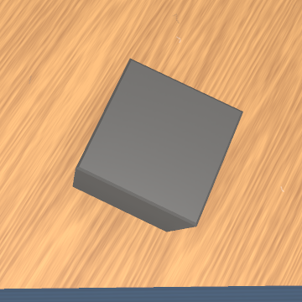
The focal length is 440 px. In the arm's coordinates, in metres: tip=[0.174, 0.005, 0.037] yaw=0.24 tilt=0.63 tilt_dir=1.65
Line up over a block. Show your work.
Block: at (157, 148)
Where the gripper would land if it went straight down: (108, 236)
Gap right in the picture: about 0.013 m
Gap up in the picture: about 0.030 m
Picture right, in the arm's axes = (cos(yaw), sin(yaw)) = (cos(0.24), sin(0.24)) = (0.971, 0.238)
Picture up, in the arm's axes = (-sin(yaw), cos(yaw)) = (-0.238, 0.971)
Move = gap right * picture right + gap up * picture up = 0.013 * (0.971, 0.238) + 0.030 * (-0.238, 0.971) = (0.005, 0.032) m
Target = tip + move = (0.174, 0.005) + (0.005, 0.032) = (0.179, 0.037) m
Distance to move = sqrt(0.005^2 + 0.032^2) = 0.032 m
Lined up before moving (within 0.02 m)? 0.032 >= 0.02, so no
